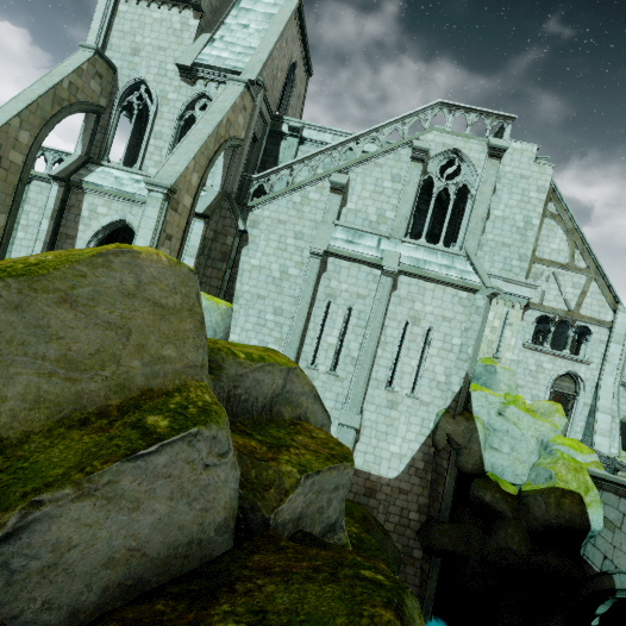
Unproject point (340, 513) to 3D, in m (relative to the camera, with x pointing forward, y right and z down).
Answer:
(6.91, 0.50, 3.58)

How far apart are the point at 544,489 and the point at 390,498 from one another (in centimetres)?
569

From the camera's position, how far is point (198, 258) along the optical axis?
16.2 meters

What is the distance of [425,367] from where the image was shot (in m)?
16.0

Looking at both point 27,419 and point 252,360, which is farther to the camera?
point 252,360

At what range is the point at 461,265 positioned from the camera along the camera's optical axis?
53.1 feet

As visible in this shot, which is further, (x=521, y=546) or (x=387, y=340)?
(x=387, y=340)

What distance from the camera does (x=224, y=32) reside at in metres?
18.3

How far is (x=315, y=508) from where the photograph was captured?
6369mm

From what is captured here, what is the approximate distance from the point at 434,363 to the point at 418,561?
780cm

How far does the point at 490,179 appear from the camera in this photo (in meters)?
16.5

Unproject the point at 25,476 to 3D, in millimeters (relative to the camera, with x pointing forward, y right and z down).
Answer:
(3462, -2558, 1454)

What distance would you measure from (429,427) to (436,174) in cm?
1115

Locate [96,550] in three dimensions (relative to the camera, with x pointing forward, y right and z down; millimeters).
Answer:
(3598, -1990, 2187)

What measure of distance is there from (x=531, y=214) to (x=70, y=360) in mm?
20980

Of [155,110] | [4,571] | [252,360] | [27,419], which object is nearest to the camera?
[4,571]

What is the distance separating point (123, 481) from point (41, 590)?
3.10 feet

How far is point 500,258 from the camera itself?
759 inches

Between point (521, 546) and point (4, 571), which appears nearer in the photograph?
point (4, 571)

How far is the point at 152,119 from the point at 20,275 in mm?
16087

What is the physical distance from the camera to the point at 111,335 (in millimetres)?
4915

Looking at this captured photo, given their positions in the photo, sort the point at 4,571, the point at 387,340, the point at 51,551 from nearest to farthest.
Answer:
the point at 4,571, the point at 51,551, the point at 387,340

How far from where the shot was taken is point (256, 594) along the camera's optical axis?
3731 millimetres
